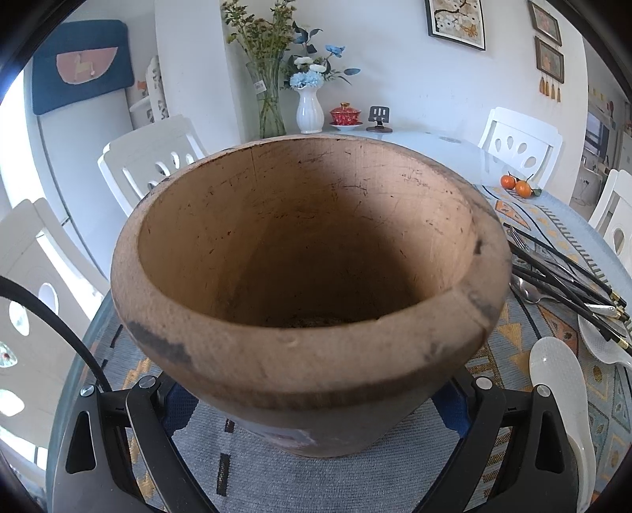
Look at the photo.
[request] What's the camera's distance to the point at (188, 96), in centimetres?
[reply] 56.0 cm
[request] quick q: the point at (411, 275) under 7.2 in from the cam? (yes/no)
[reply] yes
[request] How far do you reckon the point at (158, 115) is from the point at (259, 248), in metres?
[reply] 0.824 m
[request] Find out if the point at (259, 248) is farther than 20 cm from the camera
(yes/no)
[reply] no
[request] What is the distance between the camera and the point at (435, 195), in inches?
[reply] 2.8 in
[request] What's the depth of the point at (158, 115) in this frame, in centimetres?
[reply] 56.5 cm
